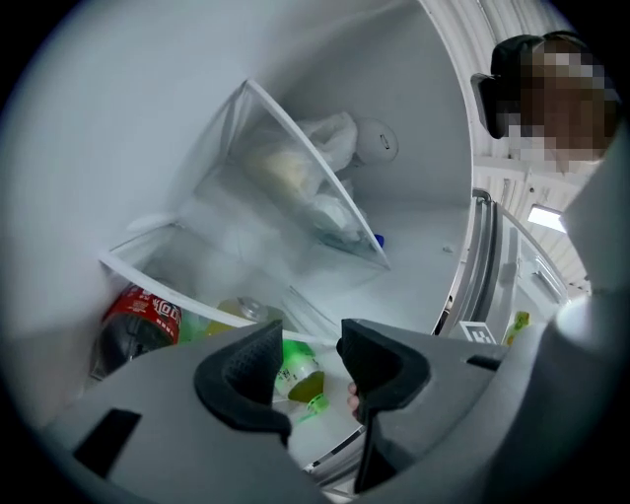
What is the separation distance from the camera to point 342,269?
0.400 metres

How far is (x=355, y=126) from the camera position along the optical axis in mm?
242

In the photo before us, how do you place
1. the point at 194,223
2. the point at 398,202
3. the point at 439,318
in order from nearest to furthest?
the point at 439,318, the point at 194,223, the point at 398,202

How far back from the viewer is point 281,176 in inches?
9.55

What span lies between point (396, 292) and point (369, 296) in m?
0.063

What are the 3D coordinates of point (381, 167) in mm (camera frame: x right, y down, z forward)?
(159, -204, 313)

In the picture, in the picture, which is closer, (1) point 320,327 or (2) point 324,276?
(1) point 320,327

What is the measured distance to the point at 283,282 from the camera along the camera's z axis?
47.0 cm

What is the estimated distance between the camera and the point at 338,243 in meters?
0.421

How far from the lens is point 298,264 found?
48.8cm

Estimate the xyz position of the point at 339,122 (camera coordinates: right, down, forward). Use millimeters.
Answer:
(45, -239, 222)

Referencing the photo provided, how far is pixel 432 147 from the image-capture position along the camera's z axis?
20.4 cm

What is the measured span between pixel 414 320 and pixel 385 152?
0.352 metres

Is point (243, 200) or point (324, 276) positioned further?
point (324, 276)

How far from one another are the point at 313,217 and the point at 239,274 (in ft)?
0.837

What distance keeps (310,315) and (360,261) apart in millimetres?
201

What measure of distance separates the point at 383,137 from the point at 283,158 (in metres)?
0.206

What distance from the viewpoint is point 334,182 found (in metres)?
0.158

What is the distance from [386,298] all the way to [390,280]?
4.1 cm

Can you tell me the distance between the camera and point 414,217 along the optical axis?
0.334 meters

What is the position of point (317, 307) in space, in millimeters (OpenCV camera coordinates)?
(8, 152, 394)

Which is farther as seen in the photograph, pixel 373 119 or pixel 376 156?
pixel 376 156

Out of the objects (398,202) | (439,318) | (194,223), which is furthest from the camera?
(398,202)
